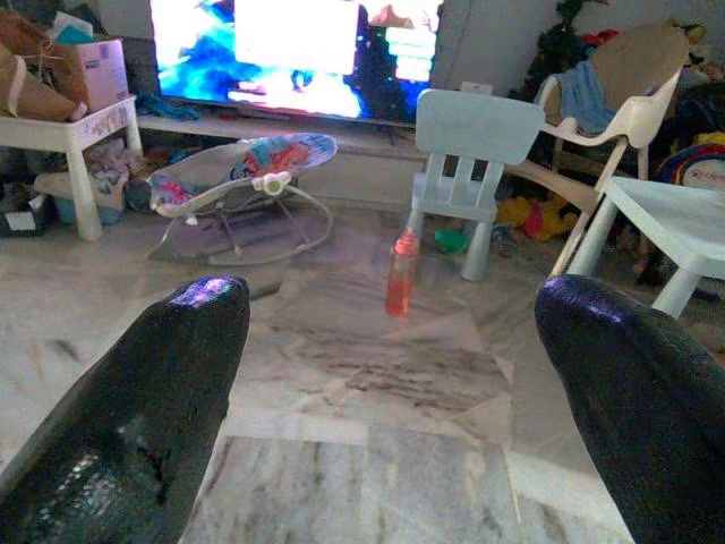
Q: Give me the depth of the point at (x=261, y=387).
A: approximately 114.4 centimeters
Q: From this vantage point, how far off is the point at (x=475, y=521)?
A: approximately 91.2 centimeters
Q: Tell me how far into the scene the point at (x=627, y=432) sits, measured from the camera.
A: approximately 7.2 centimeters
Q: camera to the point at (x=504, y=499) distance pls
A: approximately 96.0 centimeters
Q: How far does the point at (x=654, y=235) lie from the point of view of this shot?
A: approximately 117.6 centimeters
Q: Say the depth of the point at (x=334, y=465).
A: approximately 98.1 centimeters
